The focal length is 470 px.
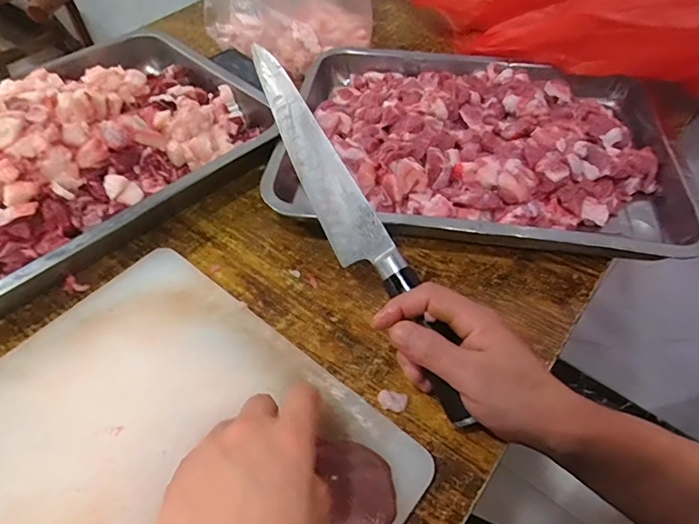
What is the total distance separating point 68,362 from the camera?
35.1cm

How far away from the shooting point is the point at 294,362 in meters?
0.350

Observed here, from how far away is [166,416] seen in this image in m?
0.330

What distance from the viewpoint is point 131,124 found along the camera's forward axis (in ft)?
1.441

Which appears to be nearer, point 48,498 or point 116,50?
point 48,498

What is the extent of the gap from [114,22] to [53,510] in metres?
1.812

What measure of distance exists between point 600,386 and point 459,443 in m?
0.878

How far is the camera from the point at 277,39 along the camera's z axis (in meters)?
0.574

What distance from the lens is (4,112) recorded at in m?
0.392

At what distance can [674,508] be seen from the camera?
0.290 m

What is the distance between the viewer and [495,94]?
1.685 feet

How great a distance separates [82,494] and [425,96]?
0.430 metres

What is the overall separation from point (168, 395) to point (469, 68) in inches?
18.44

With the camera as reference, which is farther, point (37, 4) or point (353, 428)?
point (37, 4)

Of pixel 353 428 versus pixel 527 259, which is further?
pixel 527 259

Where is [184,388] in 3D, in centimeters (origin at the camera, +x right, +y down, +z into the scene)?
(-11.7, 9.0, 34.1)

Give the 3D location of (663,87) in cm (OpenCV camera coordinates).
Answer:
(35.4, -19.6, 52.3)

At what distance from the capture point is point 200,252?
1.416ft

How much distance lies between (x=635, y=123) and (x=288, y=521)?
540 millimetres

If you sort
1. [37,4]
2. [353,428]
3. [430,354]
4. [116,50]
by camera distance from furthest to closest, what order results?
[37,4], [116,50], [353,428], [430,354]

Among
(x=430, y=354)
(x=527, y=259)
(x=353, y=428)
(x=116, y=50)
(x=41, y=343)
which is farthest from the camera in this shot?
(x=116, y=50)

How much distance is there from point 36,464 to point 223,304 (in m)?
0.155

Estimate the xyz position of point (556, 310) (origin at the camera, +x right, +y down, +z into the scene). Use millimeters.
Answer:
(171, 40, 388)
